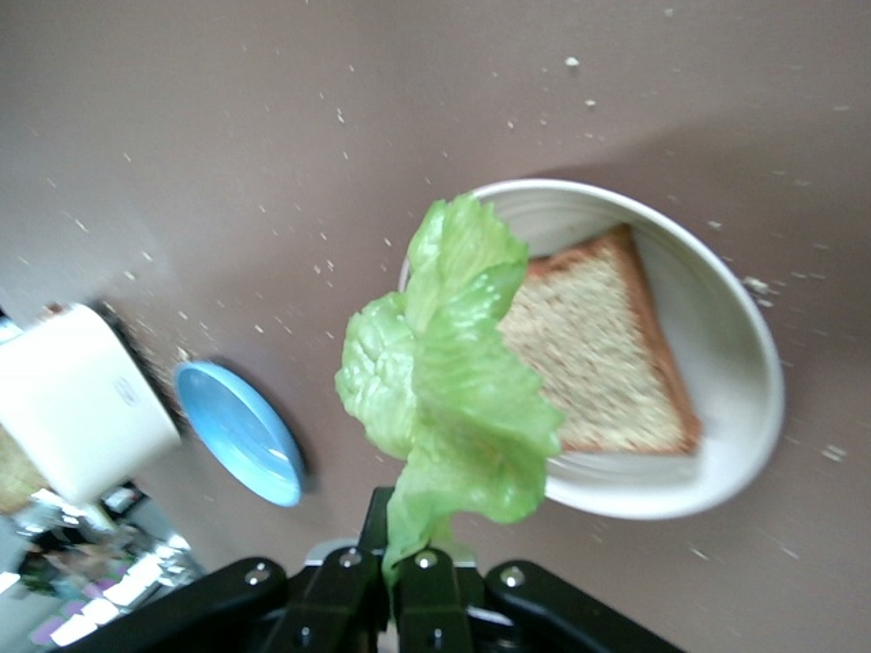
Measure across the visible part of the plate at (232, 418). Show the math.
True span ≈ 19.0 cm
Opposite edges: (183, 364), (300, 497)
Span in pixels = √((300 - 183)² + (497 - 364)²) = 177 px
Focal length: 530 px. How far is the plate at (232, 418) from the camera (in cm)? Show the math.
Depth = focal length · true span / span in pixels = 530 · 19.0 / 177 = 56.9 cm
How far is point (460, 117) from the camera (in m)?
0.254
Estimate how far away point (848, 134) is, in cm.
17.5
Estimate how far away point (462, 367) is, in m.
0.134
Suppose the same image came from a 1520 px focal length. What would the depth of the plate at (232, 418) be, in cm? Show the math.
Depth = focal length · true span / span in pixels = 1520 · 19.0 / 177 = 163.2 cm
